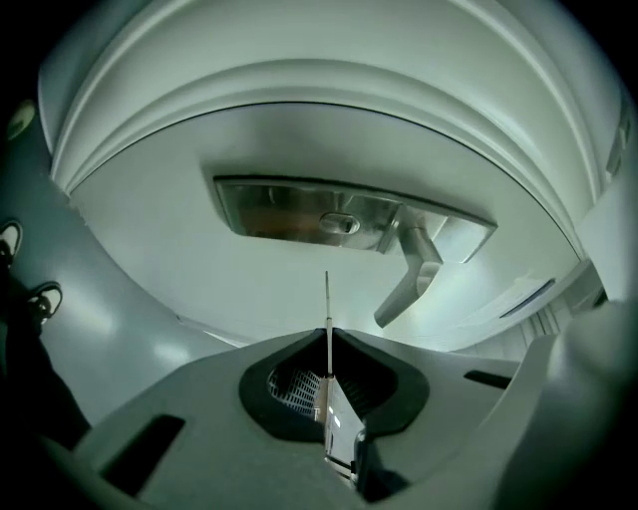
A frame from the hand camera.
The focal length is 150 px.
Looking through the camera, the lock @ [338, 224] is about 14.1 centimeters away.
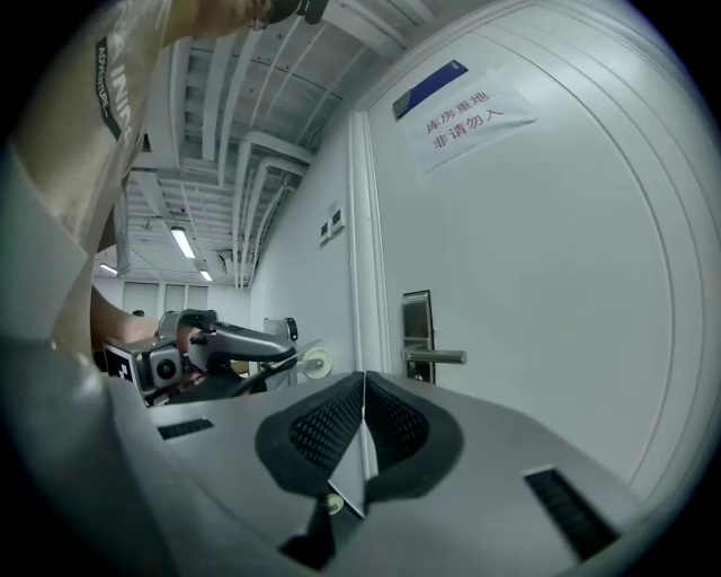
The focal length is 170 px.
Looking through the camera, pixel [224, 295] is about 415.5 centimeters away.
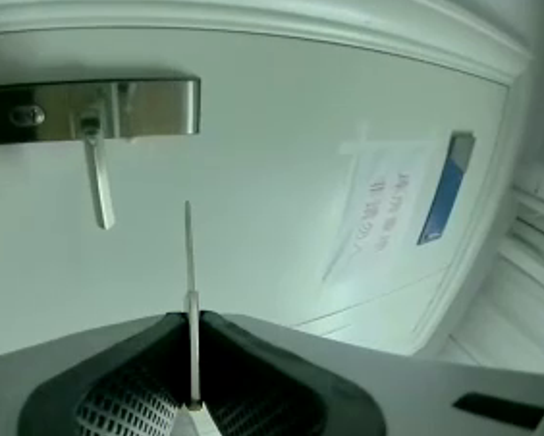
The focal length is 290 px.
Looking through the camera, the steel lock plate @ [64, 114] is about 24.5 centimeters away.
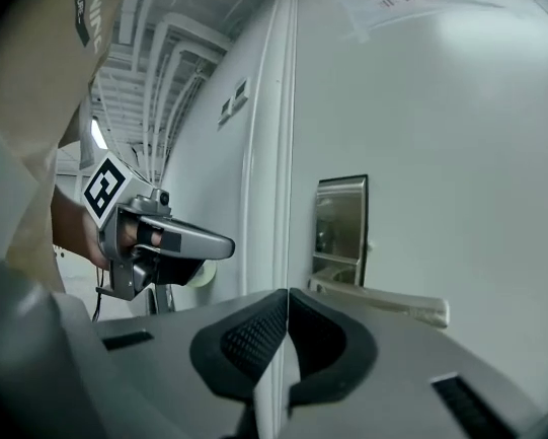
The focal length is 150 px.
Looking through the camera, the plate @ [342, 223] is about 17.7 centimeters away.
